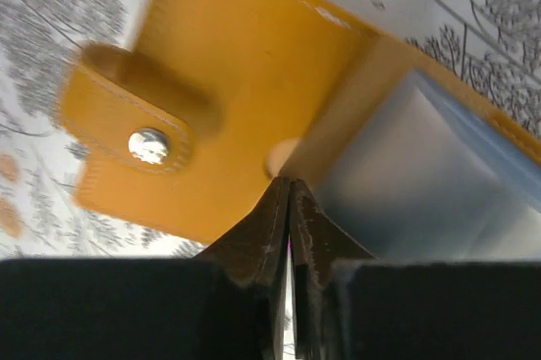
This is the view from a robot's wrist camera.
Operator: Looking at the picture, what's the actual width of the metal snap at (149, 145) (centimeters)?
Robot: About 1.1 centimeters, judging by the image.
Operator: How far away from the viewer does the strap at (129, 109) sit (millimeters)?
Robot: The depth is 110 millimeters.
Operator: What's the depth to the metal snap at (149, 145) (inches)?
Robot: 4.5 inches, roughly.
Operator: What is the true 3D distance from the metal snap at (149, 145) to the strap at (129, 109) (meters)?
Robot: Close to 0.011 meters.
